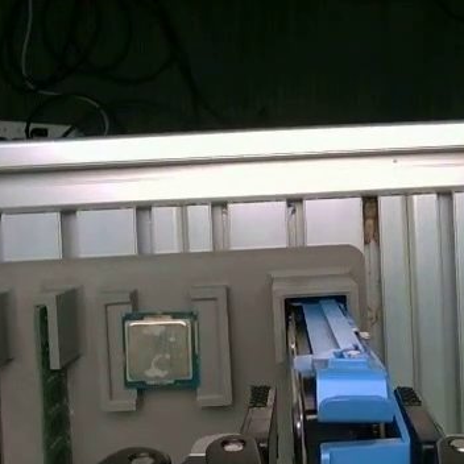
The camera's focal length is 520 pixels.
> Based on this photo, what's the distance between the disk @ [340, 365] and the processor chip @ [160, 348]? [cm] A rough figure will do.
14
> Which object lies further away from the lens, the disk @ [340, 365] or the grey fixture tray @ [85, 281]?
grey fixture tray
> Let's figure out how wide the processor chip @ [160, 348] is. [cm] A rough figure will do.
4
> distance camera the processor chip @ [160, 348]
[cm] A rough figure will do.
25
